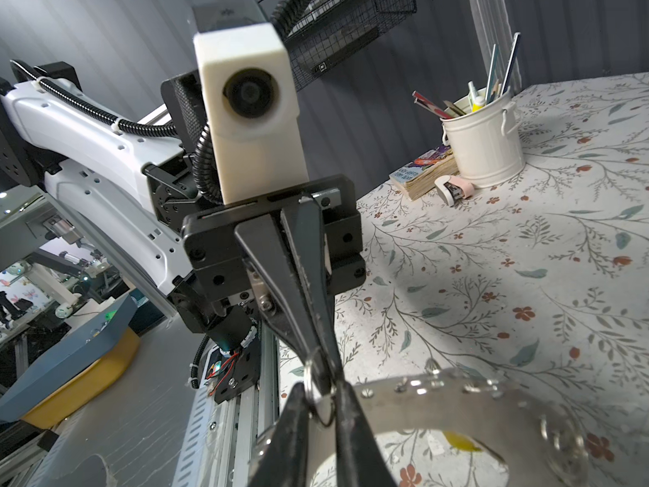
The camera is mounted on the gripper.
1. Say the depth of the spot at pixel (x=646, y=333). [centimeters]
20.7 cm
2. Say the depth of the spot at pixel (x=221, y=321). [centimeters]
42.1 cm
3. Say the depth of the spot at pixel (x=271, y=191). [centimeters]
16.5 cm
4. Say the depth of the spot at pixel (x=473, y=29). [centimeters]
65.9 cm
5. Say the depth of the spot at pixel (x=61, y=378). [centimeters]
57.3 cm
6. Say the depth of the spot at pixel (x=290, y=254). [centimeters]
13.9 cm
